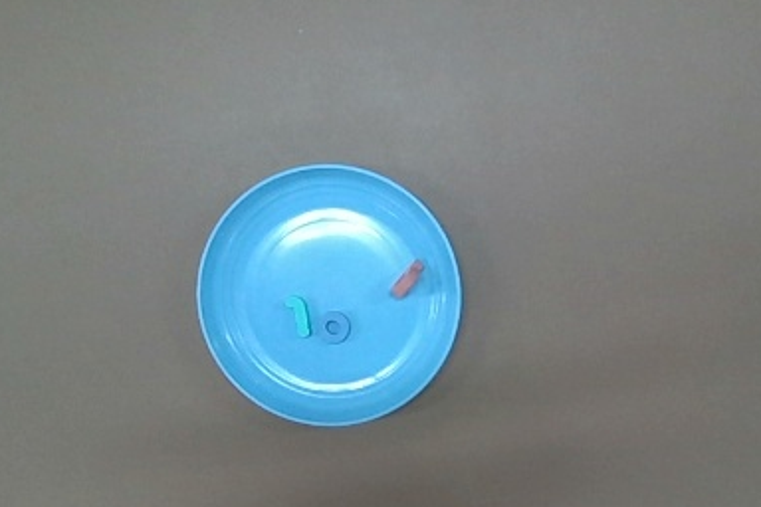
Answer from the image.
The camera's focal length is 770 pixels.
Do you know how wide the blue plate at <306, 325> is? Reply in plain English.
Just about 197 mm.
